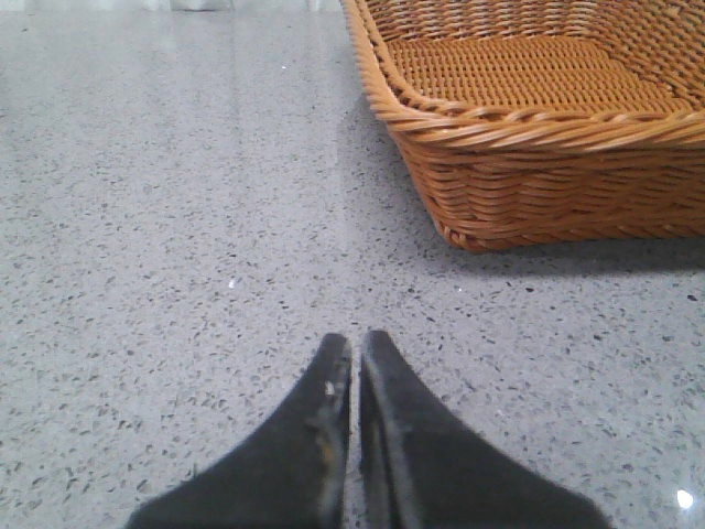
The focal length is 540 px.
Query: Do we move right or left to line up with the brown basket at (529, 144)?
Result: right
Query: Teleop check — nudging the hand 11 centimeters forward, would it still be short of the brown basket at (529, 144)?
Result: no
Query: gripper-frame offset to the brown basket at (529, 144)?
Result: 5.6 centimeters right, 4.1 centimeters up, 7.0 centimeters forward
